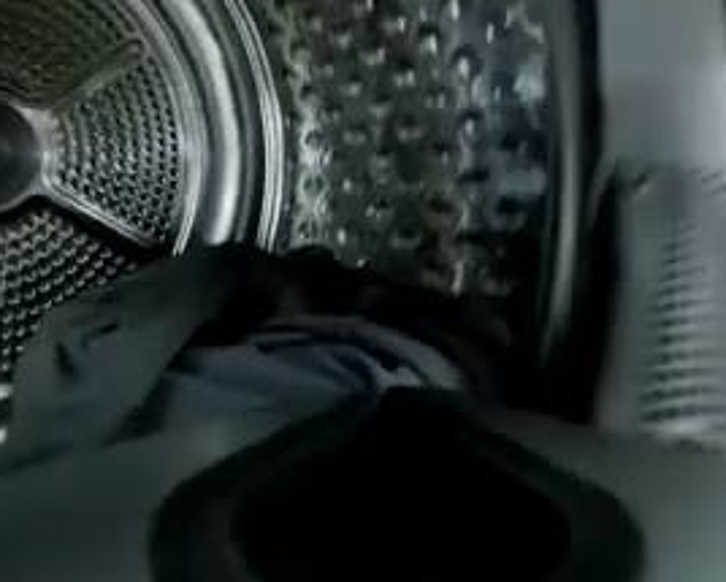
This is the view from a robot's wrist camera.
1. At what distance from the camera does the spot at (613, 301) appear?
144 mm
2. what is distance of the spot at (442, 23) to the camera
268 mm
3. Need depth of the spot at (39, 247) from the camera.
309 mm
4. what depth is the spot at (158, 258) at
398 mm
